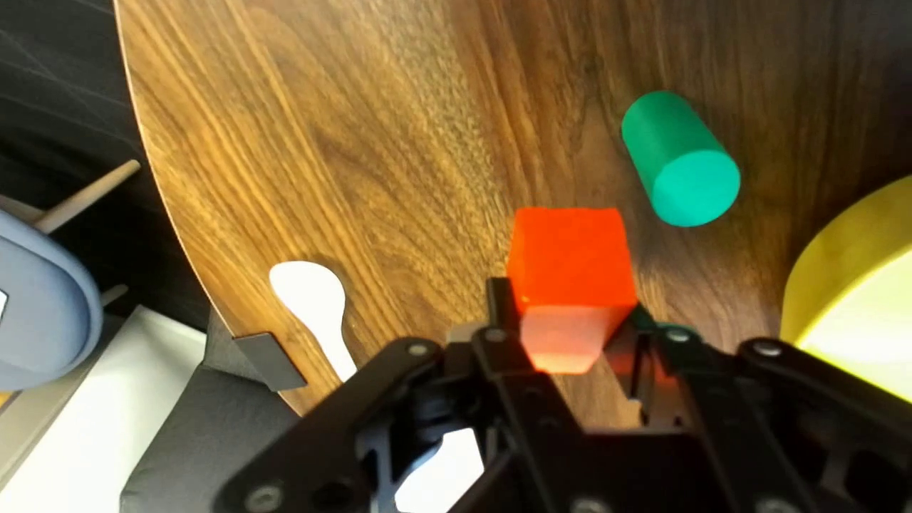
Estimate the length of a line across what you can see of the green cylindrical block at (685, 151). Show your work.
True size ≈ 2.8 cm
Edge pixels: (644, 184), (710, 132)
Size in the image = √((710 − 644)² + (184 − 132)²) = 84 px
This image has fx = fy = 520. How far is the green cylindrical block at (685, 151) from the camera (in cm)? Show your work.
Depth = focal length × true size / size in the image = 520 × 2.8 / 84 = 17.3 cm
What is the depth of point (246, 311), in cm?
31.1
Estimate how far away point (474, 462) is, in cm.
39.3
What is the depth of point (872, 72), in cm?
20.8
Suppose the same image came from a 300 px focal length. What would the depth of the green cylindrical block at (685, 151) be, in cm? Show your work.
Depth = focal length × true size / size in the image = 300 × 2.8 / 84 = 10.0 cm
